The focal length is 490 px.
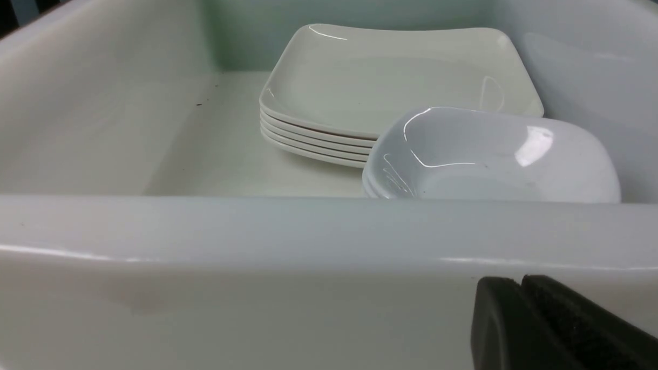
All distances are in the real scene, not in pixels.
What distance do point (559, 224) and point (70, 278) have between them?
0.451ft

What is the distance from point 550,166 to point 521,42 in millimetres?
252

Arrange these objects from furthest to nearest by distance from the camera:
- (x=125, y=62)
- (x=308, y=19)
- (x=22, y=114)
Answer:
(x=308, y=19) > (x=125, y=62) > (x=22, y=114)

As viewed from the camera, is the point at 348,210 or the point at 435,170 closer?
the point at 348,210

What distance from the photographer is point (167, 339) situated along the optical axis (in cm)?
15.6

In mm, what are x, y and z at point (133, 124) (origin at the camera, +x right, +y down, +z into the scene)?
(-161, -50, 401)

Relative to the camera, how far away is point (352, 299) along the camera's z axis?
0.135m

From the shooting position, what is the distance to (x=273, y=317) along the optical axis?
0.143m

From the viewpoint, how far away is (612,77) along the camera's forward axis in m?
0.328

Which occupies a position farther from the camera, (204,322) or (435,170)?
(435,170)

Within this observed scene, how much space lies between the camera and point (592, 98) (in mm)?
353

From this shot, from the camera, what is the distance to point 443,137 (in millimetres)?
307

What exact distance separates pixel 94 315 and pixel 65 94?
213mm

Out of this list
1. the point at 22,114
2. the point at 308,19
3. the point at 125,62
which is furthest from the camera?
the point at 308,19

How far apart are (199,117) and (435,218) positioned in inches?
16.52

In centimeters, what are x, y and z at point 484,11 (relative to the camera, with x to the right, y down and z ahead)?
(17.6, -19.7, 55.7)

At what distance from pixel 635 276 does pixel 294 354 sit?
0.325 feet

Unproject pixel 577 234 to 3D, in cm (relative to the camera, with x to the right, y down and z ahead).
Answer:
(6.7, 1.3, 13.2)

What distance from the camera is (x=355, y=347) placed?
150mm

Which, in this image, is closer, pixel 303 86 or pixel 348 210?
pixel 348 210

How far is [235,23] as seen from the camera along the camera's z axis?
0.574 metres

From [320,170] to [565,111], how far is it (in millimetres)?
204

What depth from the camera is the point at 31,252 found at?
13.4 centimetres
